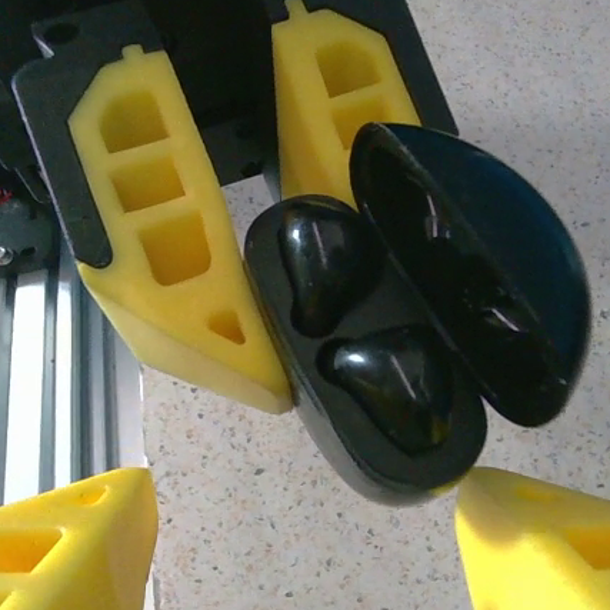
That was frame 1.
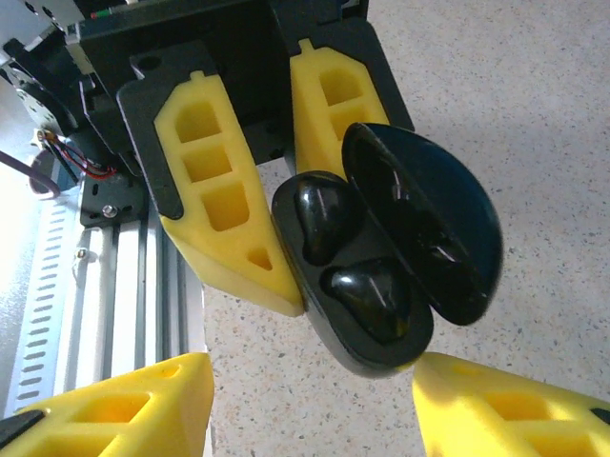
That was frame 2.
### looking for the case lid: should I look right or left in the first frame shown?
Right.

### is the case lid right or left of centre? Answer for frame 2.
Right.

